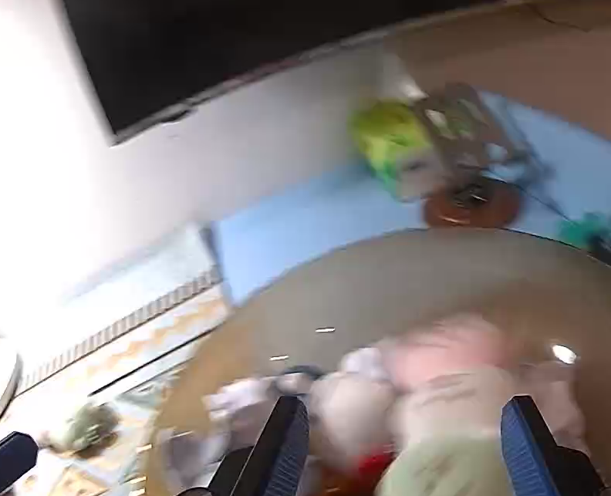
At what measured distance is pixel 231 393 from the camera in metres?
0.227

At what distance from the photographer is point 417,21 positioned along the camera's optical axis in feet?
1.312

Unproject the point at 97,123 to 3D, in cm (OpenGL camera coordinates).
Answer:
(-22.7, 13.3, -46.6)

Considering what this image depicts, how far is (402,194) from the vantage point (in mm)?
456

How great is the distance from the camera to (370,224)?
1.467 feet

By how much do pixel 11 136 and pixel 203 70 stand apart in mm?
246

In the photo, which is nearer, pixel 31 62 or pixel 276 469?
pixel 276 469

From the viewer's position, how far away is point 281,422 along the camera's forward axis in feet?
0.349

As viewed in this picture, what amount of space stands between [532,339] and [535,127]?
207 millimetres

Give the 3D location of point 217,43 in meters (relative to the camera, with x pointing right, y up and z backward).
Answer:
(-0.079, 0.169, -0.367)

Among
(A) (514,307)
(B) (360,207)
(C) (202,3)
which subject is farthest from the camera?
(B) (360,207)

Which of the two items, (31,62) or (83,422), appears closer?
(83,422)

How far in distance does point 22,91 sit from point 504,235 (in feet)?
1.569

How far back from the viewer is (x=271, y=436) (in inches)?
3.93

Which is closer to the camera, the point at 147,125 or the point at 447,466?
the point at 447,466

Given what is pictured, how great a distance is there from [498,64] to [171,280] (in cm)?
47.2

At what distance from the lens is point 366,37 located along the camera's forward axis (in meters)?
0.397

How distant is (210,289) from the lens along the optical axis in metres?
0.449

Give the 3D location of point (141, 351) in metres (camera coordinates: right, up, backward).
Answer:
(-0.153, -0.090, -0.411)

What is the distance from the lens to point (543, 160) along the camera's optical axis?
366 millimetres

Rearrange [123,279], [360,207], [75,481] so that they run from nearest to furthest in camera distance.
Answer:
[75,481] → [360,207] → [123,279]

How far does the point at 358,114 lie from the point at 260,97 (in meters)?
0.116

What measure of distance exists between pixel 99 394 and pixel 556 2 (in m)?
0.697
